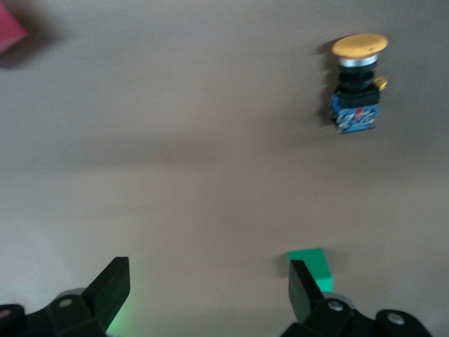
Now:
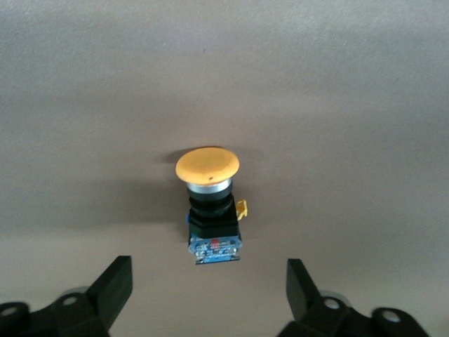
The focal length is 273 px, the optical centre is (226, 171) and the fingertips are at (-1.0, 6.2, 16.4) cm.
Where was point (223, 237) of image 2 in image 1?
[366, 106]
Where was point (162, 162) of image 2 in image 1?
[315, 54]
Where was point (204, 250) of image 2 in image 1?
[349, 121]
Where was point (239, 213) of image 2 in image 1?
[379, 86]
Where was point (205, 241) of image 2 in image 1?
[351, 111]
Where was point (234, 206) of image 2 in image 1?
[374, 81]
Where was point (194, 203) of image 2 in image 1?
[344, 78]
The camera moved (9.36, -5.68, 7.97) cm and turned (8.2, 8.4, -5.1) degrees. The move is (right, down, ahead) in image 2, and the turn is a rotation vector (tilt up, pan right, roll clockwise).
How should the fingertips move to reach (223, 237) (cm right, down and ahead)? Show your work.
Same point in image 1: (366, 106)
Lens distortion: small
With the camera's turn undone = (366, 106) rotated by (-8.2, -8.4, 5.1) degrees = (320, 159)
Shift in x = 320 - 223 = 97 px
Pixels from centre = 320 - 226 = 94 px
Depth = (focal length * move right - pixels from centre * move ahead) / shift = (273 * 9.36 - 94 * 7.97) / 97 = (2555.28 - 749.18) / 97 = 1806.1 / 97 = 18.6 cm
Right of the camera = (x - centre x) * depth / focal length = (223 - 226) * 18.6 / 273 = -0.2 cm
Down from the camera = (y - centre y) * depth / focal length = (237 - 171) * 18.6 / 273 = 4.5 cm
From the fingertips = (right, down, depth) - fingertips = (-0.2, 4.5, 18.6) - (-1.0, 6.2, 16.4) = (0.8, -1.7, 2.2) cm
Between the fingers? no
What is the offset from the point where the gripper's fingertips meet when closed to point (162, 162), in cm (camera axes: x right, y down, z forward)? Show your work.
Same point in image 1: (315, 54)
Lens distortion: small
With the camera's turn undone = (315, 54) rotated by (-8.2, -8.4, 5.1) degrees = (277, 107)
Shift in x = 277 - 162 = 115 px
Pixels from centre = 277 - 226 = 51 px
Depth = (focal length * move right - pixels from centre * move ahead) / shift = (273 * 9.36 - 51 * 7.97) / 115 = (2555.28 - 406.47) / 115 = 2148.81 / 115 = 18.7 cm
Right of the camera = (x - centre x) * depth / focal length = (162 - 226) * 18.7 / 273 = -4.4 cm
Down from the camera = (y - centre y) * depth / focal length = (162 - 171) * 18.7 / 273 = -0.6 cm
From the fingertips = (right, down, depth) - fingertips = (-4.4, -0.6, 18.7) - (-1.0, 6.2, 16.4) = (-3.4, -6.8, 2.3) cm
Between the fingers? no
